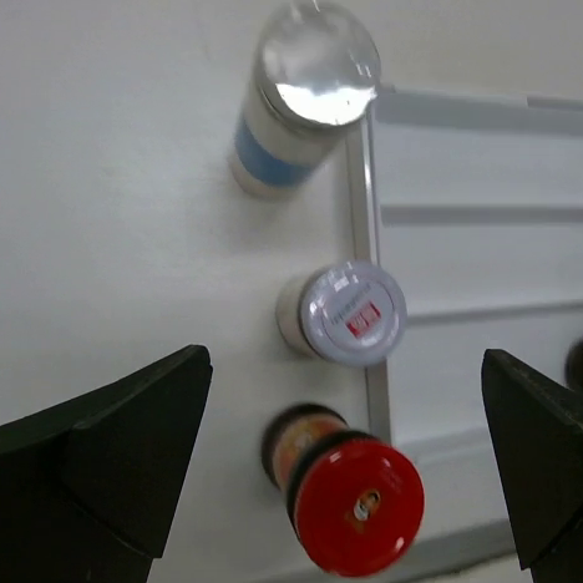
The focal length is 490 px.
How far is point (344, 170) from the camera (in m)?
0.378
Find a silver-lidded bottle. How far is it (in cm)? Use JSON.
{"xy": [313, 86], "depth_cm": 21.7}
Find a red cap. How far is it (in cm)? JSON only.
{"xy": [360, 505], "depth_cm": 23.7}
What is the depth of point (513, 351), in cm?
42.2
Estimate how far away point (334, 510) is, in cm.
23.4
